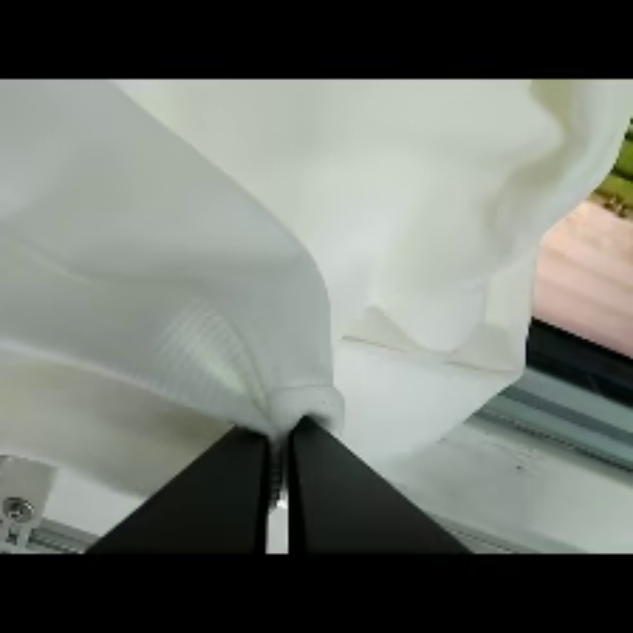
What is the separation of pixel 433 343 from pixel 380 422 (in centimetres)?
6.0

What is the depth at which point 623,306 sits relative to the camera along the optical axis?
1.106 ft

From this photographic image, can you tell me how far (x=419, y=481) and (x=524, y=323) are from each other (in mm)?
121

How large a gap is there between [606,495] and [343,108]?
28.4 cm

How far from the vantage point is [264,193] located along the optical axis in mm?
292

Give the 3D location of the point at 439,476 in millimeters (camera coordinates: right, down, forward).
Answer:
(102, 77, 401)

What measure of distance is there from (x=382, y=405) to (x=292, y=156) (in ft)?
0.495

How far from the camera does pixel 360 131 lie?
0.919 feet

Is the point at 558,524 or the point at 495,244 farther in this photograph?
the point at 558,524

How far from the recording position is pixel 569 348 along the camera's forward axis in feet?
1.160

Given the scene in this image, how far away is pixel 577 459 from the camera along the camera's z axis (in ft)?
1.270

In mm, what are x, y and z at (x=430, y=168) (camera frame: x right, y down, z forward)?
(70, -82, 291)

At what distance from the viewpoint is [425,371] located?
0.354 meters

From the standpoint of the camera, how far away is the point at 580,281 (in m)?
0.331

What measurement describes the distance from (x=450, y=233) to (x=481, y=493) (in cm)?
18.1

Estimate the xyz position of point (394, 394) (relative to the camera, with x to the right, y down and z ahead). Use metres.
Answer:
(0.067, 0.024, 0.361)

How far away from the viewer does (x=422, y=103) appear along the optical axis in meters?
0.272

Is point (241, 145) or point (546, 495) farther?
point (546, 495)

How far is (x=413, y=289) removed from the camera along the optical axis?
0.323m

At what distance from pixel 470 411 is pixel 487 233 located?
0.378 feet
